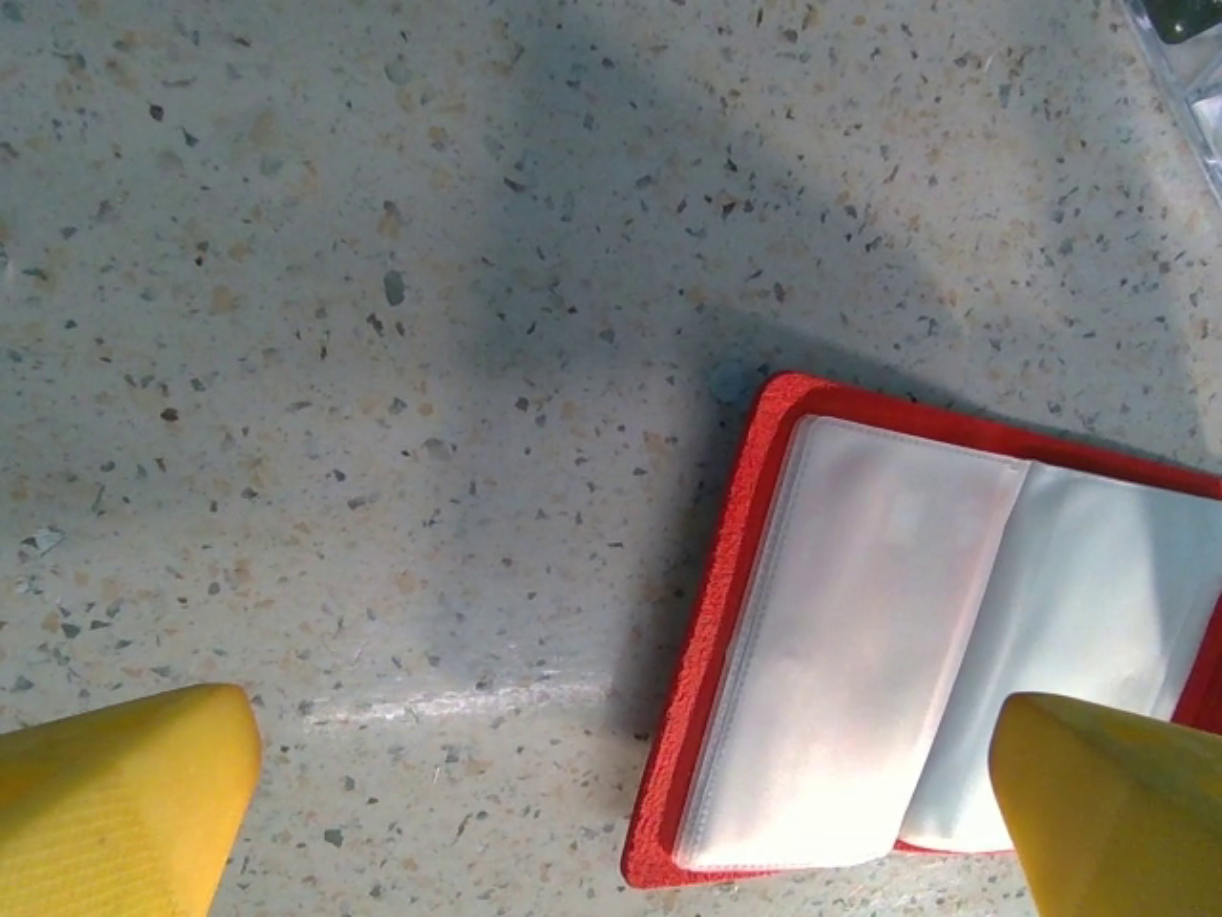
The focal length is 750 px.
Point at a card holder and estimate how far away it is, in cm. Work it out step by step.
Position in the image: (888, 520)
Opposite edges: (787, 866), (914, 437)
Size in the image = √((914 − 787)² + (866 − 437)²) = 447 px
Real size ≈ 9.7 cm
Depth = focal length × real size / size in the image = 750 × 9.7 / 447 = 16.3 cm
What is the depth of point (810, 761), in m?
0.159
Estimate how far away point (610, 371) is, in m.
0.138
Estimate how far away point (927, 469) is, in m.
0.149
